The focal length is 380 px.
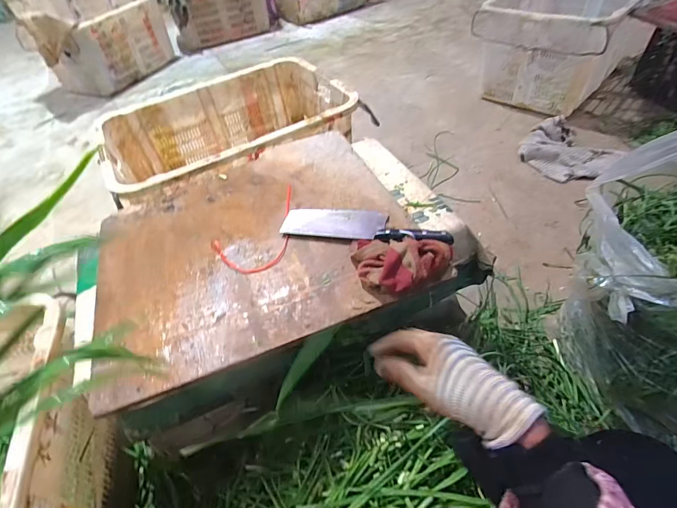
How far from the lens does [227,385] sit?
65.0 centimetres

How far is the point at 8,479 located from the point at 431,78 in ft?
7.19

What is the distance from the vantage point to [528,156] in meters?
1.46

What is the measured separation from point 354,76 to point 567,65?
1073 mm

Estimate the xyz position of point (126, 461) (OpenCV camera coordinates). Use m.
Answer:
(-0.407, 0.399, 0.727)

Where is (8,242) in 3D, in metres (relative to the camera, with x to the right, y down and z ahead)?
(-0.204, -0.007, 0.234)

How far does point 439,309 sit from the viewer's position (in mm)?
846

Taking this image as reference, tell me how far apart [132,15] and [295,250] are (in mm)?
2490

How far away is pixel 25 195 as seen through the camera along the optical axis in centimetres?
155.3

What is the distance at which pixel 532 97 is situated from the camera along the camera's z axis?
1.71m

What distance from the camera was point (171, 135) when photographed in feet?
4.21

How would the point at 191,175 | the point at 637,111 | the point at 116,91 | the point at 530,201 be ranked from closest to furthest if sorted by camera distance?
the point at 191,175
the point at 530,201
the point at 637,111
the point at 116,91

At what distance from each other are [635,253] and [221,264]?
2.120 ft

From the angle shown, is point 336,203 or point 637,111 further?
point 637,111

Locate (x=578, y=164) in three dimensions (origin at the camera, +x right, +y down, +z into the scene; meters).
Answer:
(0.872, -0.324, 1.376)

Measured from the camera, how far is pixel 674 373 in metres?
0.58

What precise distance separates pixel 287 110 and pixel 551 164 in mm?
1007

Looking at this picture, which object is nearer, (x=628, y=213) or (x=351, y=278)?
(x=351, y=278)

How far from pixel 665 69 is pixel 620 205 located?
1434 millimetres

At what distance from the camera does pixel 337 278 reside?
58.8 cm

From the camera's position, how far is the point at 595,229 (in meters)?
0.66

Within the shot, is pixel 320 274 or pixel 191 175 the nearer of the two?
pixel 320 274

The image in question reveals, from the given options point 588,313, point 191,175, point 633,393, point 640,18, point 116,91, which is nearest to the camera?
point 633,393
